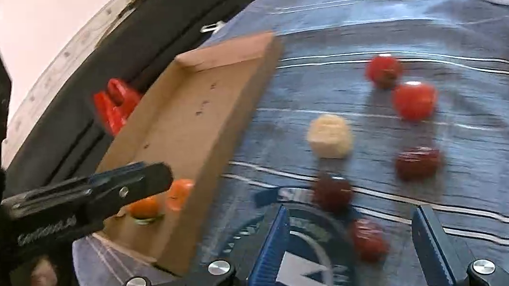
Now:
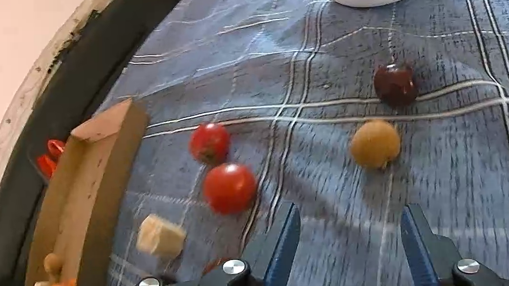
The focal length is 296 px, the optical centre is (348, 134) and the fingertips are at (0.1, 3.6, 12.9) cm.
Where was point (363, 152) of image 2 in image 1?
out of view
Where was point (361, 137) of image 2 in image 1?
out of view
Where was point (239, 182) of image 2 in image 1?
[429, 94]
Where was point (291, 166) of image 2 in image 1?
[464, 94]
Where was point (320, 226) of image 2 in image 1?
[495, 132]
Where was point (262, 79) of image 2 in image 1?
[418, 36]
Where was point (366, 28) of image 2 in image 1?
[506, 16]
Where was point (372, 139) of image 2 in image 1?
out of view
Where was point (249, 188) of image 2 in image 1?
[432, 104]
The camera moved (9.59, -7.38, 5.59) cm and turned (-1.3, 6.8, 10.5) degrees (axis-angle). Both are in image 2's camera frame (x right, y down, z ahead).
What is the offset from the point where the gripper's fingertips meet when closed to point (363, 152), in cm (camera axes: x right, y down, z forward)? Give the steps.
Match in image 1: out of view, so can't triangulate
Depth ≈ 15.8 cm
Right of the camera = (x − centre x) × depth ÷ focal length = (363 − 348) × 15.8 ÷ 296 = 0.8 cm
Down from the camera = (y − centre y) × depth ÷ focal length = (152 − 134) × 15.8 ÷ 296 = 1.0 cm
From the fingertips = (right, down, depth) − fingertips = (0.8, 1.0, 15.8) − (0.1, 3.6, 12.9) = (0.7, -2.6, 2.9) cm
Is that point where the fingertips would close? no
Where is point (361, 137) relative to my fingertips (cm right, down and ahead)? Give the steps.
Match in image 1: out of view, so can't triangulate
Depth ≈ 15.9 cm
Right of the camera = (x − centre x) × depth ÷ focal length = (361 − 348) × 15.9 ÷ 296 = 0.7 cm
Down from the camera = (y − centre y) × depth ÷ focal length = (137 − 134) × 15.9 ÷ 296 = 0.2 cm
From the fingertips = (right, down, depth) − fingertips = (0.7, 0.2, 15.9) − (0.1, 3.6, 12.9) = (0.6, -3.4, 3.0) cm
Is that point where the fingertips would close? no
